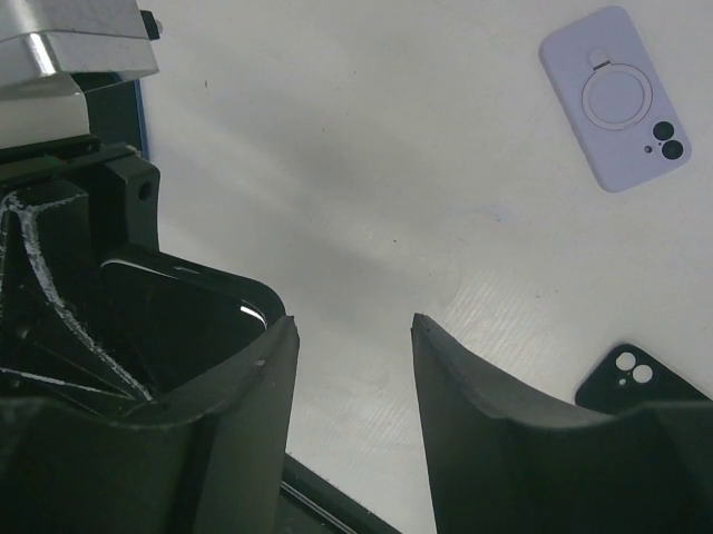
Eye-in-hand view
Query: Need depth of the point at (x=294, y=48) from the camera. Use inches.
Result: Roughly 16.5 in.
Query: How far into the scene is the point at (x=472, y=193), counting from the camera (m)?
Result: Roughly 0.397 m.
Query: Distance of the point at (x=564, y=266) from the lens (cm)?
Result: Roughly 38.7 cm.
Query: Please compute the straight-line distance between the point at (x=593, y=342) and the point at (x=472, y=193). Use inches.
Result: Roughly 6.7 in.
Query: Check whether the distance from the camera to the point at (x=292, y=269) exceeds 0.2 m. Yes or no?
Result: Yes.
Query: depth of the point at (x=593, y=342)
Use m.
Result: Roughly 0.385 m.
